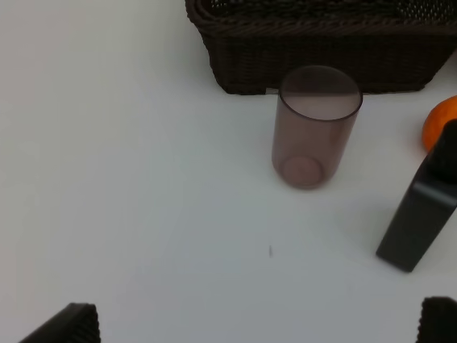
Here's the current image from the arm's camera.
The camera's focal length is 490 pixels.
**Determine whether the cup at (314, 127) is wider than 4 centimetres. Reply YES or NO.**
YES

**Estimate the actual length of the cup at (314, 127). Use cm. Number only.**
11.2

